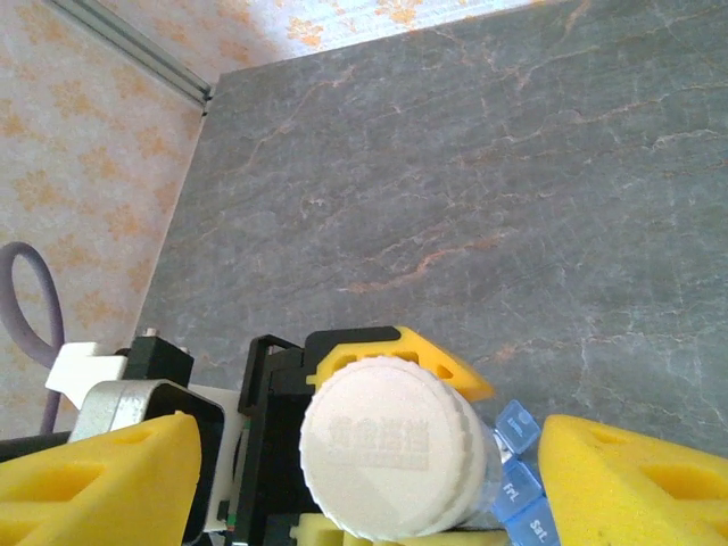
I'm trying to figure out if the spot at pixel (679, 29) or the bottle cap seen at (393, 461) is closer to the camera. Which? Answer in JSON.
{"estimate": "bottle cap seen at (393, 461)"}
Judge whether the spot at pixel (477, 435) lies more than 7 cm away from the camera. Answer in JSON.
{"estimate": true}
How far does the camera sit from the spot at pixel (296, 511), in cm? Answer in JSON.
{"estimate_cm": 16.2}
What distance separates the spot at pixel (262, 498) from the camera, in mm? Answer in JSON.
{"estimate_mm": 158}
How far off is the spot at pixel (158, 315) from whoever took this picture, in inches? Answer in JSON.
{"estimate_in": 25.1}
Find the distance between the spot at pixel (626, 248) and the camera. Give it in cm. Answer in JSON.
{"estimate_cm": 33.9}
